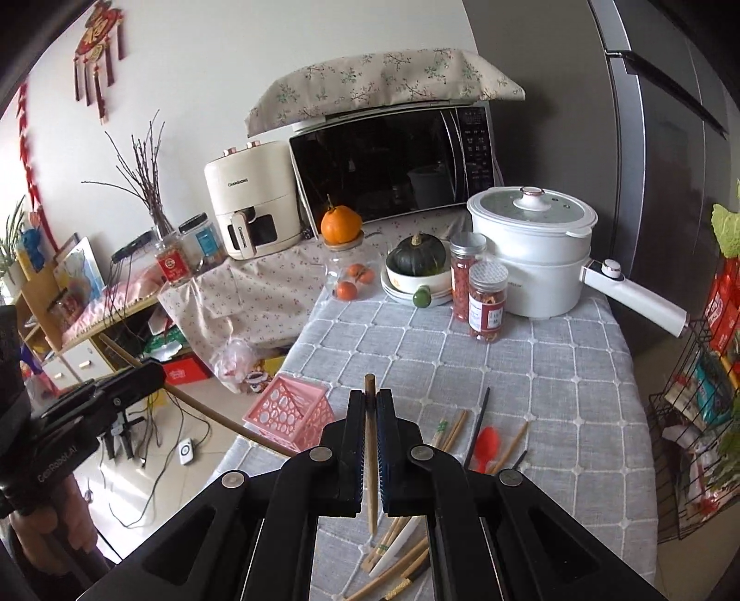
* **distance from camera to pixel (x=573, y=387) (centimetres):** 31.8
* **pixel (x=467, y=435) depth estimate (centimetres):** 31.9
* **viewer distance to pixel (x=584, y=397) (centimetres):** 30.0
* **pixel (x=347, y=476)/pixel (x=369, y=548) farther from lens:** pixel (x=369, y=548)
